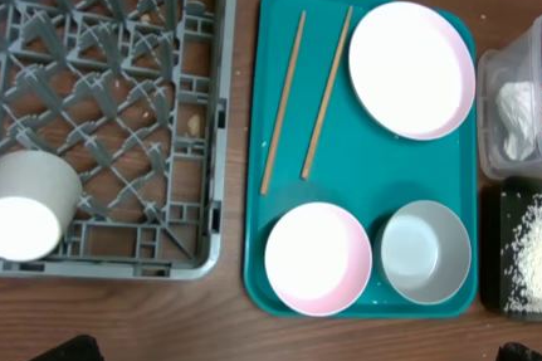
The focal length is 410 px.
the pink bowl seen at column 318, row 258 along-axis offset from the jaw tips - 0.32 metres
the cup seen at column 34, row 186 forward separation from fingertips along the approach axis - 0.23 metres
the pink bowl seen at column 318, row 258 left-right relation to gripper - right
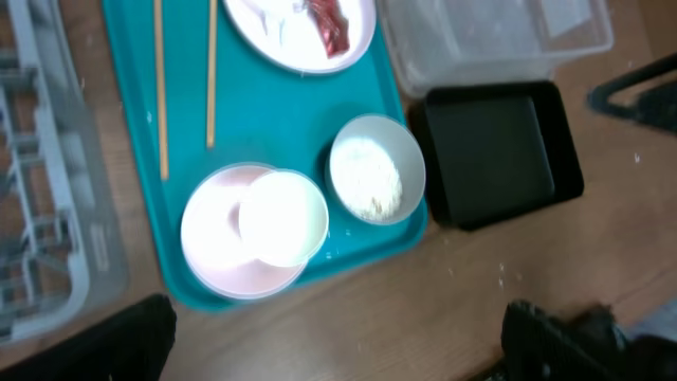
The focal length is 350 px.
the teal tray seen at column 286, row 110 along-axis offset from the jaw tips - 0.32 metres
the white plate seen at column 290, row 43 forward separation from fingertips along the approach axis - 0.36 metres
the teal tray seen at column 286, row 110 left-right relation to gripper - left
